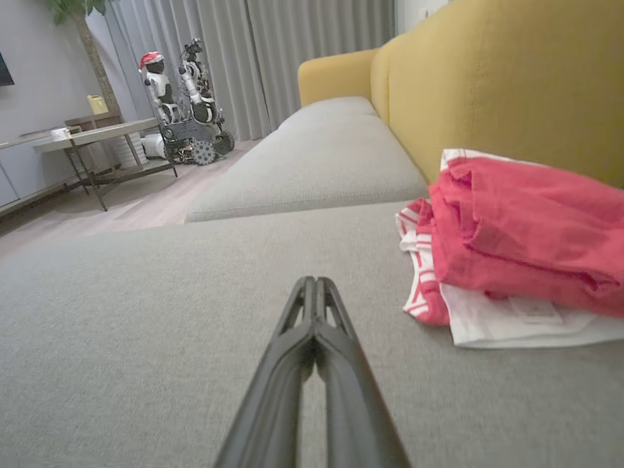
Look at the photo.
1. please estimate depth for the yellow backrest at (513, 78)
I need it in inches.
19.5 inches
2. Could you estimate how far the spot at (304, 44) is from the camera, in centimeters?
334.9 centimeters
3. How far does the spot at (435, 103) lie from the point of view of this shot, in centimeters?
68.5 centimeters
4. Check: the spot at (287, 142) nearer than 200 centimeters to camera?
yes
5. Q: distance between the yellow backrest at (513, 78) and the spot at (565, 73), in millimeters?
74 millimeters
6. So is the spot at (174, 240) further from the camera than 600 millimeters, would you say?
no
